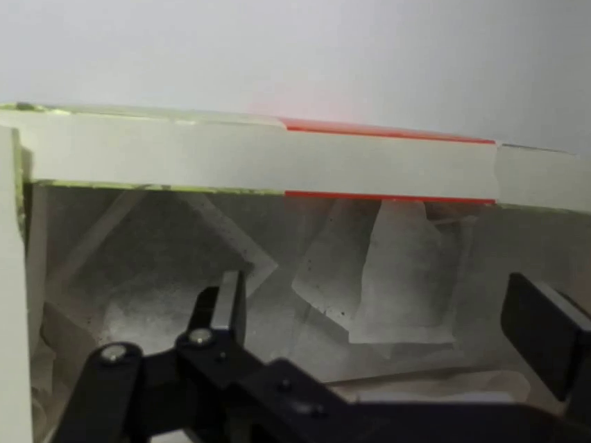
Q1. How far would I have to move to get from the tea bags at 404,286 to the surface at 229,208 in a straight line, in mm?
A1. 88mm

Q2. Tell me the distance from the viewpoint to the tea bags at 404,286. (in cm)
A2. 23.2cm

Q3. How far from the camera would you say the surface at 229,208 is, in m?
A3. 0.206m

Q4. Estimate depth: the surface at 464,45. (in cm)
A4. 29.0cm

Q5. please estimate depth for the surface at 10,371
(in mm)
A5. 154mm

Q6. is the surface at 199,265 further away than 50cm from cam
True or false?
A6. false

